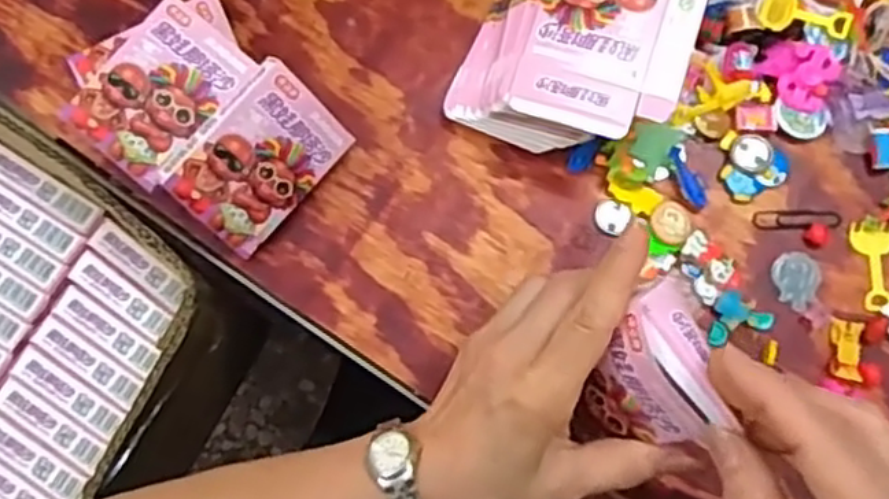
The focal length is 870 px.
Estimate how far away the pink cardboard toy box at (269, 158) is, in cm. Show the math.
Opposite edges: (315, 96), (204, 227)
True size ≈ 9.6 cm
Size in pixels = √((315 − 204)² + (227 − 96)²) = 172 px
Distance from the camera = focal length × true size / size in pixels = 870 × 9.6 / 172 = 48.6 cm
